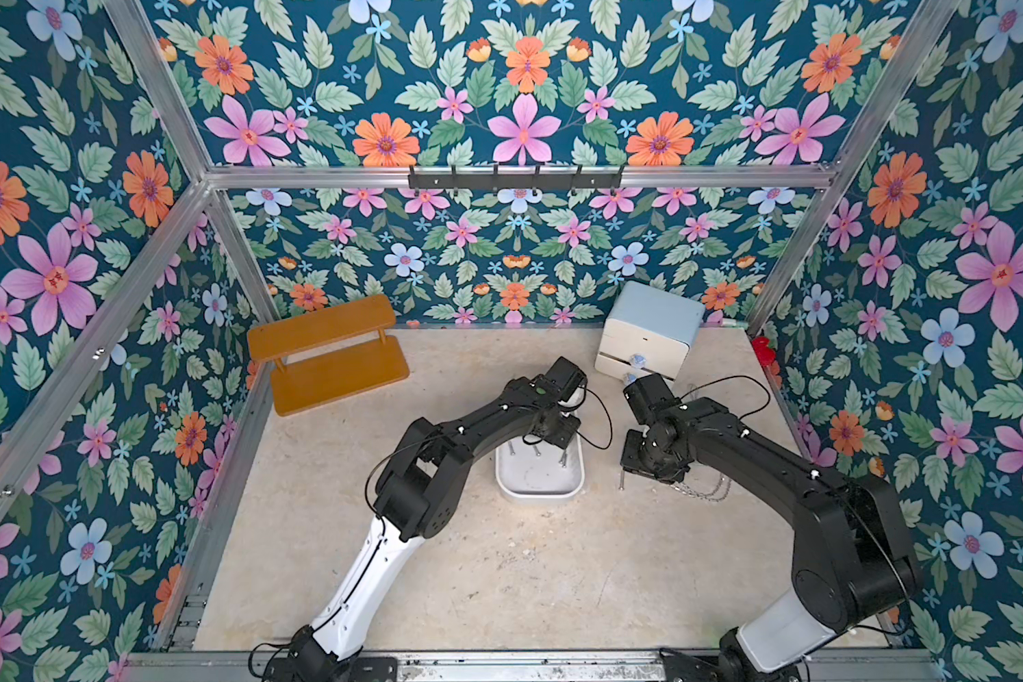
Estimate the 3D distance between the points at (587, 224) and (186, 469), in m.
0.92
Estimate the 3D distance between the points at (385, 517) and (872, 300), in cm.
90.5
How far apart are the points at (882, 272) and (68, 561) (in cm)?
133.7
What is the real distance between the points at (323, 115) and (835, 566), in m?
0.96
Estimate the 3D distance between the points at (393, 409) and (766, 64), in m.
0.92
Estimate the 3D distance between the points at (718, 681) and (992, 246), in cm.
71.7
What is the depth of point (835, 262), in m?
0.98
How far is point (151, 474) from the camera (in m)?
0.85
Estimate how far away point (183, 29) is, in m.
0.78
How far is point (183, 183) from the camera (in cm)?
92.0
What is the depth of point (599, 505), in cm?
93.7
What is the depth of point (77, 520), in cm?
69.6
